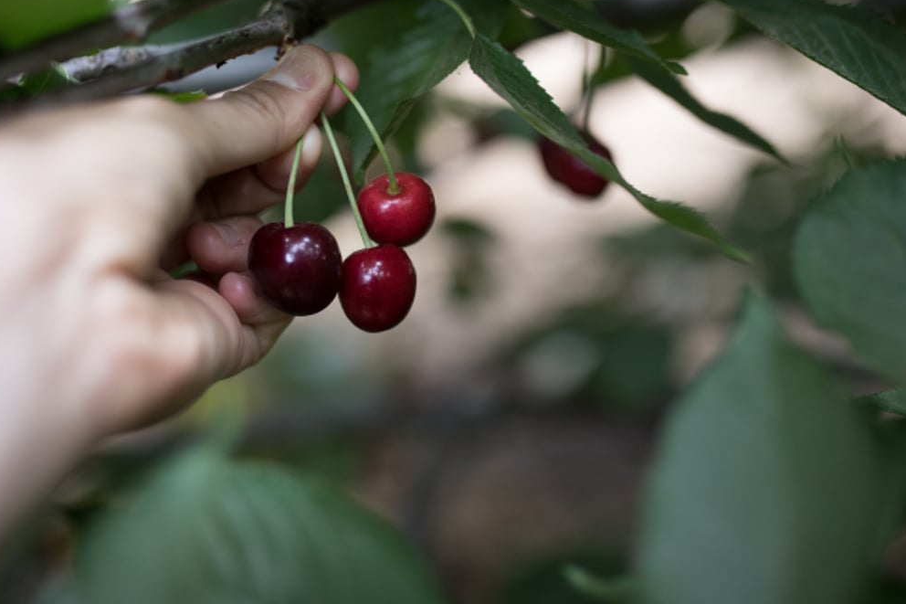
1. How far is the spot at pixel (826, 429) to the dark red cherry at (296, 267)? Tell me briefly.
Close to 132 millimeters.
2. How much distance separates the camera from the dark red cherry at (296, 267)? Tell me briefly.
It's 288 millimeters away.
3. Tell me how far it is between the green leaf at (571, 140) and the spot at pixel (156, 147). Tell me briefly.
Roughly 90 millimeters in a straight line.
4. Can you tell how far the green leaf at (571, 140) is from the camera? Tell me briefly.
264 millimeters.
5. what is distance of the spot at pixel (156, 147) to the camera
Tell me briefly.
258 millimeters, roughly.
